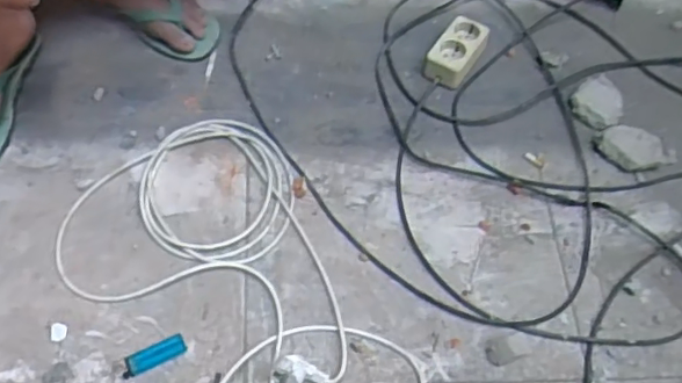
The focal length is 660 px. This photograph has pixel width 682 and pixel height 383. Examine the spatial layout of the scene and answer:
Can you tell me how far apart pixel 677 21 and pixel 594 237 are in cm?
44.8

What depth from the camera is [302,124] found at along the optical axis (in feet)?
3.083

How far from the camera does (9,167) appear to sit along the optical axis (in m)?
0.878

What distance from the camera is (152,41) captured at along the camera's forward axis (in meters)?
0.989

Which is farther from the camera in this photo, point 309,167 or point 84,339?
point 309,167

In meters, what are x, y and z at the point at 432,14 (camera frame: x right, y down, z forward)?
(0.144, -0.281, 1.065)

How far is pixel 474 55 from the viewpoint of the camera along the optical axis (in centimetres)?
99.0

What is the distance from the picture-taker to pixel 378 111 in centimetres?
95.9

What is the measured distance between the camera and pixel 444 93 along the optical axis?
0.984m

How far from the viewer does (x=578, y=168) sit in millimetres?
926

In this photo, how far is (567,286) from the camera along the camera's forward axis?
0.836 meters

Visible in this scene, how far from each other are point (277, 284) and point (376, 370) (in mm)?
158

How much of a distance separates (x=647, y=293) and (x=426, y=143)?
13.41 inches

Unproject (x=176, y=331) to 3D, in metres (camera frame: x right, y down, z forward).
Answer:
(-0.194, 0.166, 0.775)

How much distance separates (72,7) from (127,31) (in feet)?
0.300

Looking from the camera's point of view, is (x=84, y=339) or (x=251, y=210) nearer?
(x=84, y=339)

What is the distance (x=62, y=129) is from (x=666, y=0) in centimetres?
98.0

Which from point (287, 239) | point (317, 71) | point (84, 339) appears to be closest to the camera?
point (84, 339)

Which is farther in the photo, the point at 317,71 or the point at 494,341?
the point at 317,71

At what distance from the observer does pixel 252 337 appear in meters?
0.771

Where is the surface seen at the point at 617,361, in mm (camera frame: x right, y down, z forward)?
(324, 199, 786)

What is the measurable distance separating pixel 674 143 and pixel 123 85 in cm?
79.3

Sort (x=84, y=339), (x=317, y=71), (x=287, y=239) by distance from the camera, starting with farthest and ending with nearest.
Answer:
(x=317, y=71)
(x=287, y=239)
(x=84, y=339)
